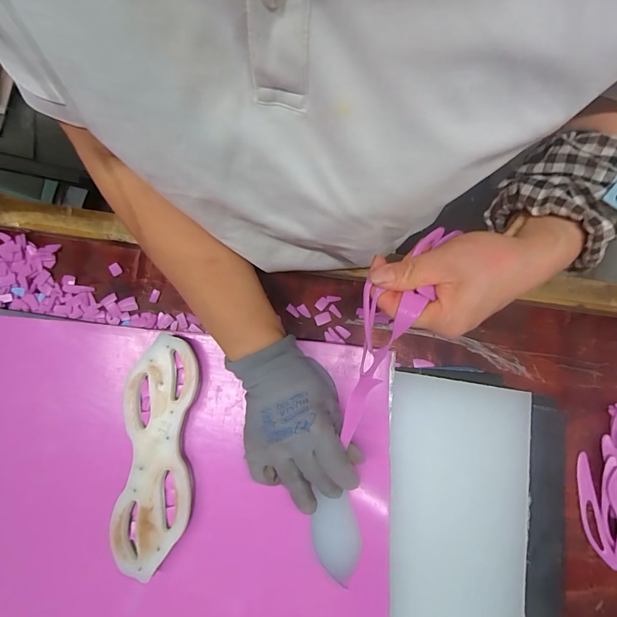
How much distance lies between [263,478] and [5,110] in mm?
685

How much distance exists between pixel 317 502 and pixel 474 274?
240 mm

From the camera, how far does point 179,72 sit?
17.3 cm

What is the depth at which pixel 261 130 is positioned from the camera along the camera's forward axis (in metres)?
0.193

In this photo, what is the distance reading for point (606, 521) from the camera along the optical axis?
0.348m

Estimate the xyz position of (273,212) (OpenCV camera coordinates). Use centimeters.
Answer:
(-2.3, -6.2, 23.2)

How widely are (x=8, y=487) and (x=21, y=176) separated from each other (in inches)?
20.66

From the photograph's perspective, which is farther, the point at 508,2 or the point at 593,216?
the point at 593,216

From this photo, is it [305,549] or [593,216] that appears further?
[305,549]

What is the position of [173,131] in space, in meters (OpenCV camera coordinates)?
(-0.072, -0.094, 0.192)

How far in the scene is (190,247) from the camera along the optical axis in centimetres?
28.8

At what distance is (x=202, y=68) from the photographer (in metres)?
0.173

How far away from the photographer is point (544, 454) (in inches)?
13.77

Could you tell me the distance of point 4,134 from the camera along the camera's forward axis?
58.3 cm

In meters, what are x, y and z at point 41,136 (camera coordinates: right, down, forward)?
(-0.459, -0.295, 0.616)

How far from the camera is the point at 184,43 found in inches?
6.51

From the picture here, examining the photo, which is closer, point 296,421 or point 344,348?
point 296,421

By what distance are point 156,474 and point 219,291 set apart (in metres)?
0.171

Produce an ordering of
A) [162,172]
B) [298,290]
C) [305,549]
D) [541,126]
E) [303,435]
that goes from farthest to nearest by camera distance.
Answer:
[298,290] → [305,549] → [303,435] → [162,172] → [541,126]

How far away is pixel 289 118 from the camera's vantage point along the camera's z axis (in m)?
0.190

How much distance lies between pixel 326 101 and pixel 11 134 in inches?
26.37

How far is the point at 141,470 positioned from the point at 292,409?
0.489 ft

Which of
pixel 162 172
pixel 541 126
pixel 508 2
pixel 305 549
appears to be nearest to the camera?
pixel 508 2
